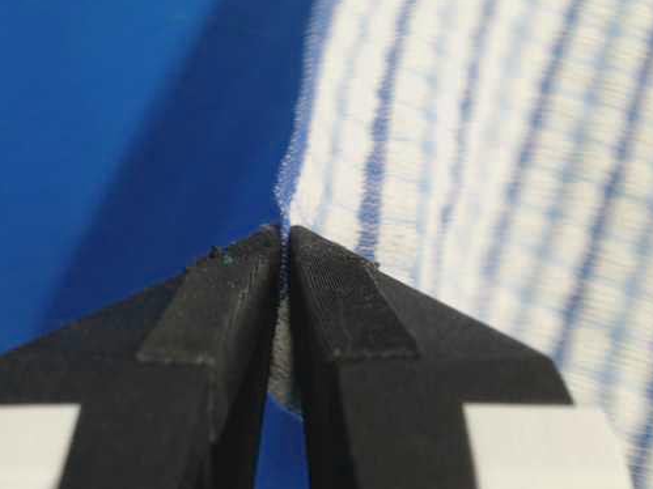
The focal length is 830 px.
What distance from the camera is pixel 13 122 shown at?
0.238m

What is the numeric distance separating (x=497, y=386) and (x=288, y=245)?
0.064 meters

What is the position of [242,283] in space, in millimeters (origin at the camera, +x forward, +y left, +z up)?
(122, 12, -6)

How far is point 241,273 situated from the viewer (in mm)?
128

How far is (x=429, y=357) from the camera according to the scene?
0.095m

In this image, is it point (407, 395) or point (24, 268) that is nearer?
point (407, 395)

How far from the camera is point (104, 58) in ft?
0.809

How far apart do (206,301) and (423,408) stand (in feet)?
0.126

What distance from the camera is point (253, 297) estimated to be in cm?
12.1

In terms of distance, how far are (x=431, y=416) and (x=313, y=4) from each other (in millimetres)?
194

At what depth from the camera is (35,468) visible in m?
0.072

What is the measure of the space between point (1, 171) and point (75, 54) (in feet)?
0.141

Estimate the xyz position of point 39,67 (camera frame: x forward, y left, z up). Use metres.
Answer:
(0.244, 0.086, 0.053)

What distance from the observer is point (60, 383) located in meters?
0.088

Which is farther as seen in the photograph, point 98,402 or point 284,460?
point 284,460

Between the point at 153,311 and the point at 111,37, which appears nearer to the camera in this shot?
the point at 153,311

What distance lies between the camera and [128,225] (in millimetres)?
230
